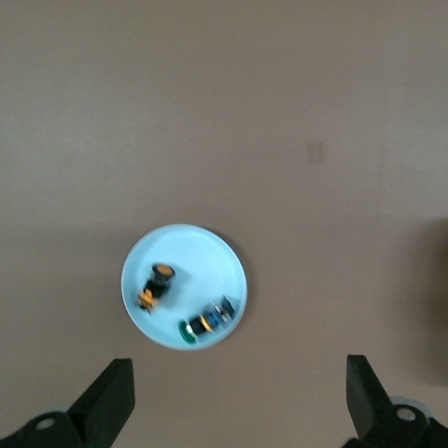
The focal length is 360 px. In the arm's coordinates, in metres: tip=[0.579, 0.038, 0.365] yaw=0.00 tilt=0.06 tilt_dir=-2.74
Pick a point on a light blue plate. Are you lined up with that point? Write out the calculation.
Light blue plate: pixel (209, 270)
Going straight down, the gripper lands at: (272, 242)
Offset right in the picture ≈ -0.094 m
Offset up in the picture ≈ -0.041 m
Picture right, in the arm's axes = (cos(yaw), sin(yaw)) = (cos(0.00), sin(0.00)) = (1.000, 0.000)
Picture up, in the arm's axes = (-sin(yaw), cos(yaw)) = (0.000, 1.000)
Move = offset right · picture right + offset up · picture up = -0.094 · (1.000, 0.000) + (-0.041) · (0.000, 1.000) = (-0.094, -0.041) m
Goal = tip + move = (0.579, 0.038) + (-0.094, -0.041) = (0.485, -0.003) m
Length of the move = √((-0.094)² + (-0.041)²) = 0.103 m
Lined up (within 0.02 m)? 0.103 ≥ 0.02, so no
